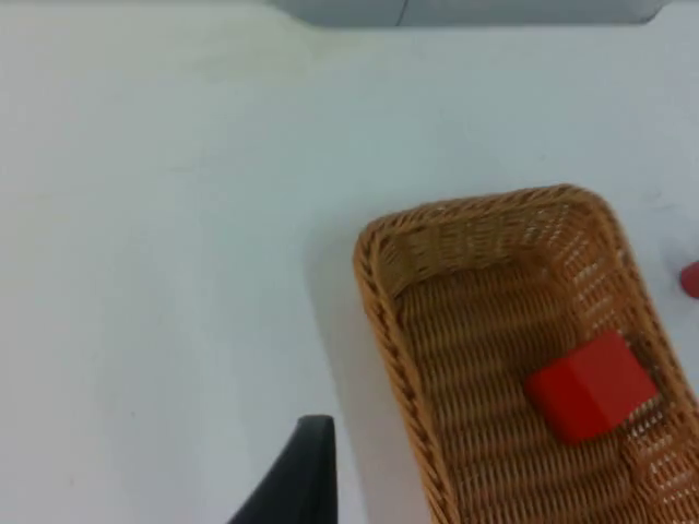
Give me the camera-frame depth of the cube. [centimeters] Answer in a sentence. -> The distance from the camera to the cube is 42.3 centimeters.
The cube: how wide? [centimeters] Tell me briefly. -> Edge to edge, the cube spans 7.0 centimeters.
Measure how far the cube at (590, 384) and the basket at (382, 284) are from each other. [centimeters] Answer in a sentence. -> Going straight from the cube to the basket covers 14.6 centimeters.
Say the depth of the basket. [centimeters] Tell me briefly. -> Measured from the camera, the basket is 45.4 centimeters away.
